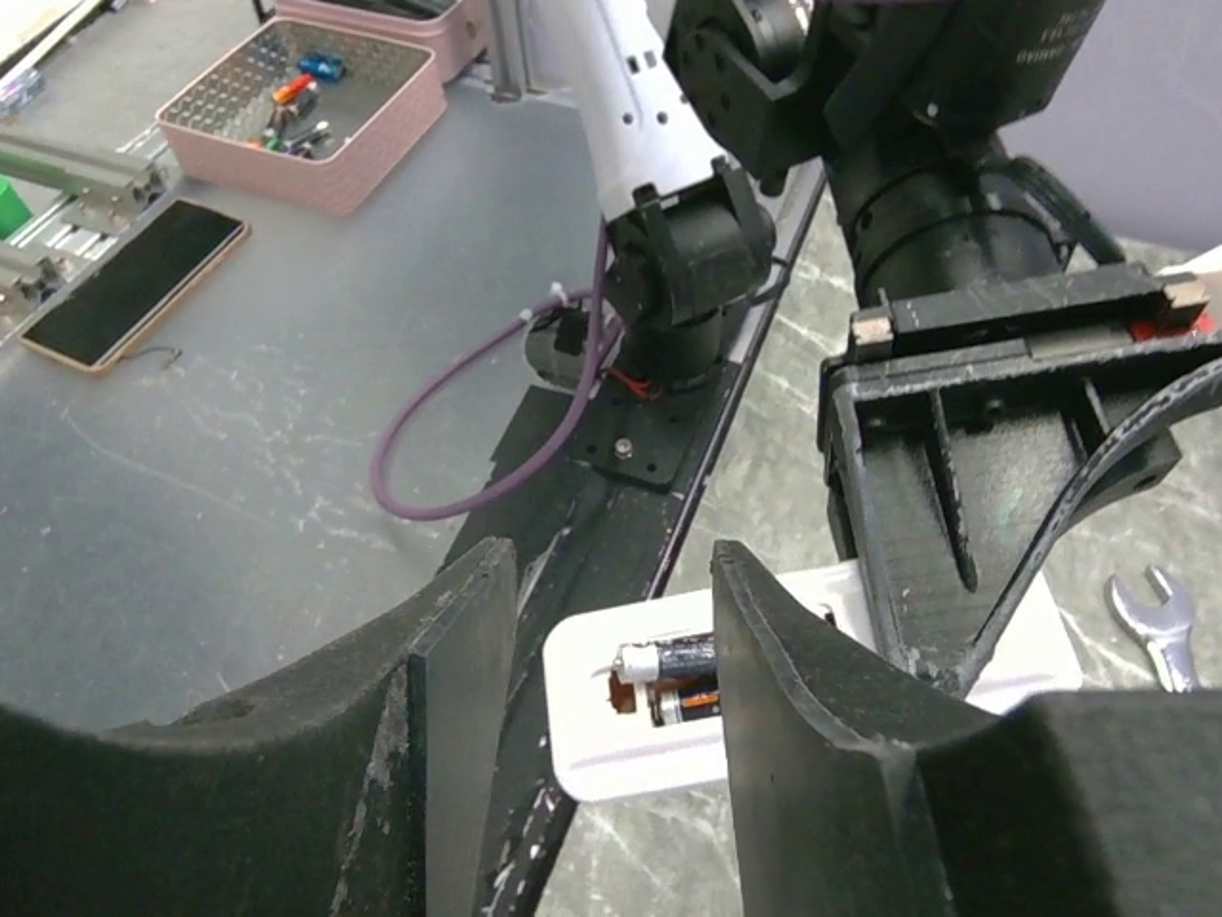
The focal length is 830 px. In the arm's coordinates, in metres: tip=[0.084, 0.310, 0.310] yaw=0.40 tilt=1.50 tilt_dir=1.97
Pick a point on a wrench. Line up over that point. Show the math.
Wrench: at (1158, 625)
Spot straight below the gripper: (617, 701)
Offset right in the image ≈ 0.291 m
Offset up in the image ≈ 0.117 m
Image right, in the arm's axes = (cos(yaw), sin(yaw)) = (cos(0.40), sin(0.40)) = (0.921, 0.389)
Image up, in the arm's axes = (-sin(yaw), cos(yaw)) = (-0.389, 0.921)
Move = offset right * image right + offset up * image up = 0.291 * (0.921, 0.389) + 0.117 * (-0.389, 0.921) = (0.222, 0.221) m
Goal = tip + move = (0.084, 0.310) + (0.222, 0.221) = (0.306, 0.531) m
Length of the move = sqrt(0.222^2 + 0.221^2) = 0.313 m
Lined up before moving (within 0.02 m)? 0.313 >= 0.02, so no
